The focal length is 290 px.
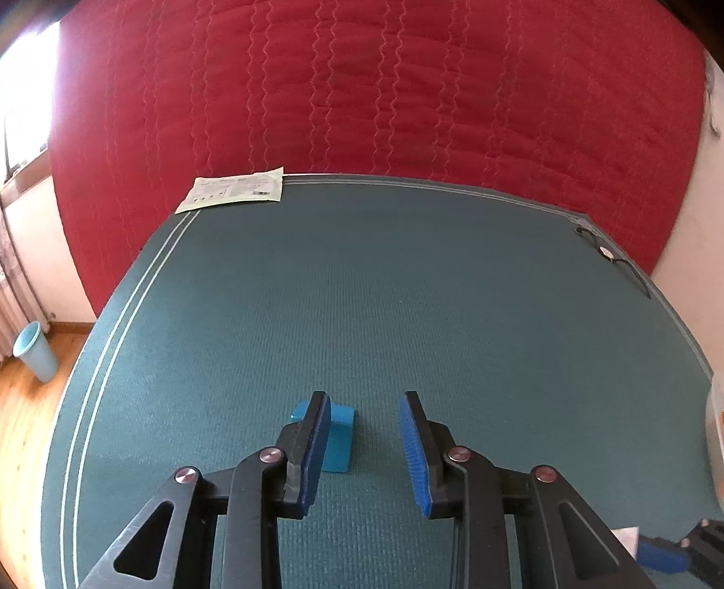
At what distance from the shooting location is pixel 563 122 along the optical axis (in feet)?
1.25

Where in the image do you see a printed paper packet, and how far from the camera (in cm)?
[234, 192], 34.9 cm

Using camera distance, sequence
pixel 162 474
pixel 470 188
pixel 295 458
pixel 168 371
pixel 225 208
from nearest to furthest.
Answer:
1. pixel 295 458
2. pixel 162 474
3. pixel 168 371
4. pixel 225 208
5. pixel 470 188

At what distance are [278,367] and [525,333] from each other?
0.616 ft

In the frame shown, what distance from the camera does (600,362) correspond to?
0.615ft

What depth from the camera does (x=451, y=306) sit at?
0.22 metres

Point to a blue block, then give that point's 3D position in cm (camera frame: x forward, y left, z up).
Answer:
(340, 436), at (13.0, 1.1, -6.9)

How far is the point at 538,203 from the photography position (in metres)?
0.47

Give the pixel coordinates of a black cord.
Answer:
(606, 253)

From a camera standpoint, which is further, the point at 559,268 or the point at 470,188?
the point at 470,188

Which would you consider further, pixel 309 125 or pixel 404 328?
pixel 309 125

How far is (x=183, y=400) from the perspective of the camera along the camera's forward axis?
0.14 m

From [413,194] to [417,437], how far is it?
365 mm

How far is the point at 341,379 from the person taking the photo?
6.52 inches

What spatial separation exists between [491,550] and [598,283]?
15.05 inches

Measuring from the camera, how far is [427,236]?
0.30m

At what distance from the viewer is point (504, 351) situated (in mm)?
191

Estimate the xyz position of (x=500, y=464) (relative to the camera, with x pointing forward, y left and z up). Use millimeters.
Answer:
(127, -77, -92)

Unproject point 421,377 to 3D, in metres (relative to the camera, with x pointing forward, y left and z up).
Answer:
(0.170, -0.037, -0.051)

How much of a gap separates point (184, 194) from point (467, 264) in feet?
1.53
